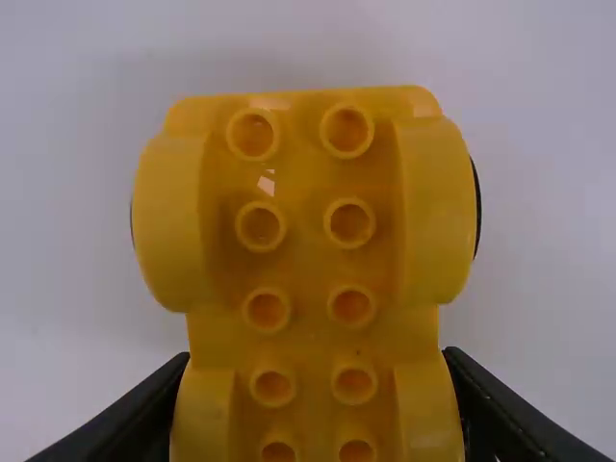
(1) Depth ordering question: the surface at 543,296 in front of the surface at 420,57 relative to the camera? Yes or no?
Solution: No.
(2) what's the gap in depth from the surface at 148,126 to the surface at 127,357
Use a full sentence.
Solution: Behind the surface at 148,126, at a greater camera distance, sits the surface at 127,357, by 1.1 in.
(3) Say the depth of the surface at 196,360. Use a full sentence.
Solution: The surface at 196,360 lies at roughly 2.9 in from the camera.
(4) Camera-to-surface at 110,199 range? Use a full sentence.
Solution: The surface at 110,199 sits 4.6 in from the camera.
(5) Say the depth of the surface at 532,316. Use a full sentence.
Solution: The estimated depth of the surface at 532,316 from the camera is 4.8 in.
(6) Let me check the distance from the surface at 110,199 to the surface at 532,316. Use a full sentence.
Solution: The Euclidean distance from the surface at 110,199 to the surface at 532,316 measures 5.5 in.
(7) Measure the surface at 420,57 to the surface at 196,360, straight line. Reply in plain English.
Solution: Straight-line distance, the surface at 420,57 to the surface at 196,360: 3.6 in.
